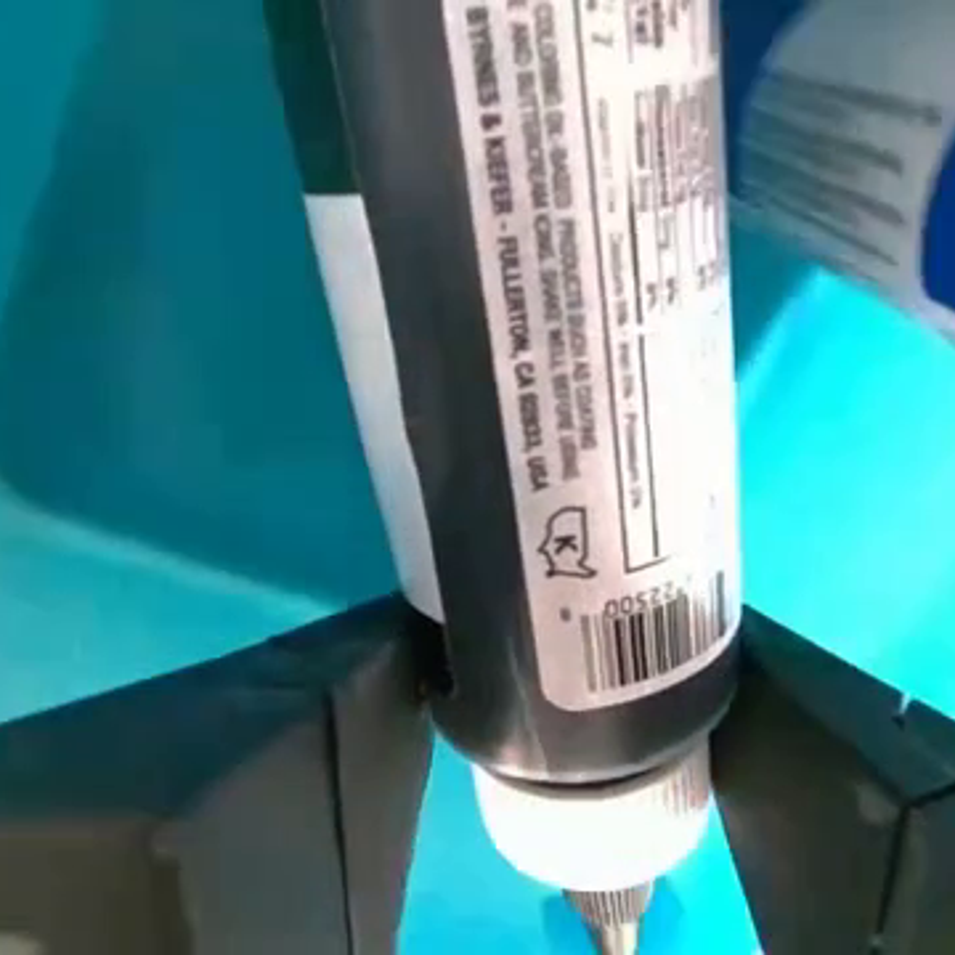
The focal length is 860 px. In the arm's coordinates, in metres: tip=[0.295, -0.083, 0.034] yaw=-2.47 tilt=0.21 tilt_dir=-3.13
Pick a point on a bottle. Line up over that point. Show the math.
Bottle: at (555, 375)
Where the gripper would land: (575, 624)
Error right in the picture ≈ -0.008 m
Error up in the picture ≈ 0.041 m
Picture right, in the arm's axes = (cos(yaw), sin(yaw)) = (cos(-2.47), sin(-2.47)) = (-0.783, -0.622)
Picture up, in the arm's axes = (-sin(yaw), cos(yaw)) = (0.622, -0.783)
Move = error right · picture right + error up · picture up = -0.008 · (-0.783, -0.622) + 0.041 · (0.622, -0.783) = (0.032, -0.027) m
Goal = tip + move = (0.295, -0.083) + (0.032, -0.027) = (0.327, -0.110) m
Length of the move = √(0.032² + (-0.027)²) = 0.042 m
Lined up already (within 0.02 m)? 0.042 ≥ 0.02, so no
